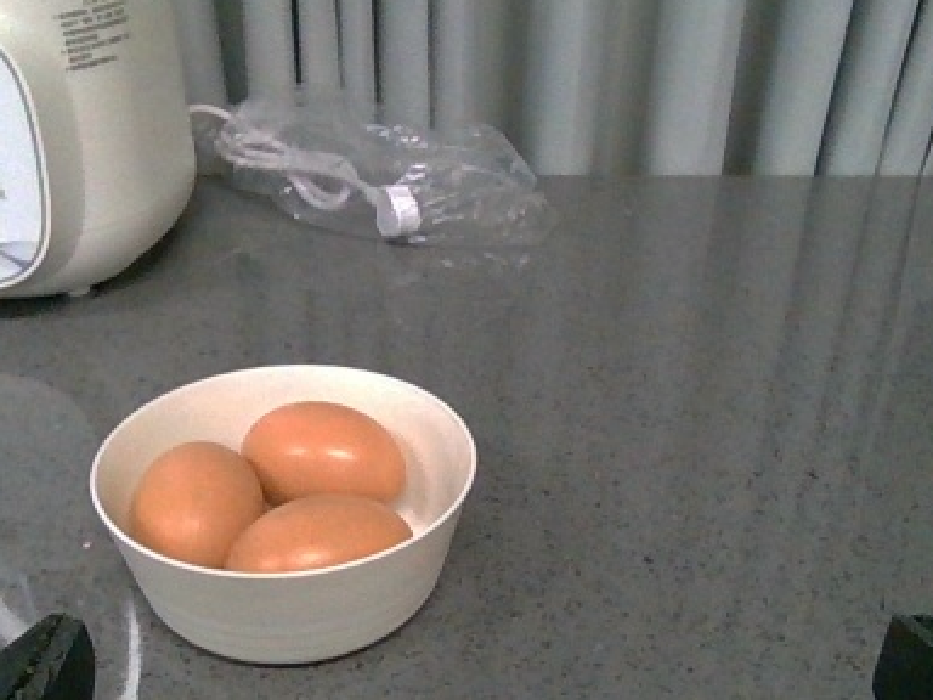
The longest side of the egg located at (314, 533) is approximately 1.9 inches.
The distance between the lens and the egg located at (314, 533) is 10.7 inches.
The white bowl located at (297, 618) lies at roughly 10.4 inches from the camera.
